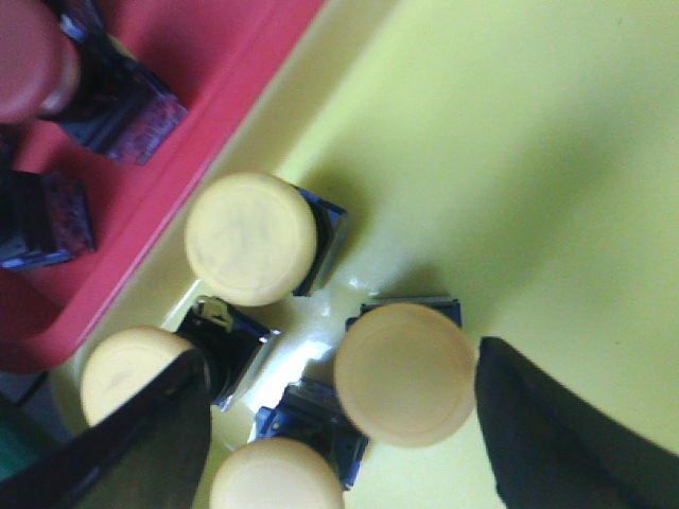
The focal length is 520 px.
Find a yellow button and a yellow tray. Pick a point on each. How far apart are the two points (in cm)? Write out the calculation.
Yellow button: at (404, 363), depth: about 13.6 cm
Yellow tray: at (491, 138), depth: about 20.6 cm
Difference in the image plane: about 8.4 cm
Depth difference = 20.6 - 13.6 = 7.0 cm
Total distance = sqrt(difference in the image plane^2 + depth difference^2) = sqrt(8.4^2 + 7.0^2) = 10.9 cm
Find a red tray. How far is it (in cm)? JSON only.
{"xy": [218, 50], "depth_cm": 22.6}
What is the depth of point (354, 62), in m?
0.216
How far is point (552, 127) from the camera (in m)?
0.202
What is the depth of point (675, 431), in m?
0.193
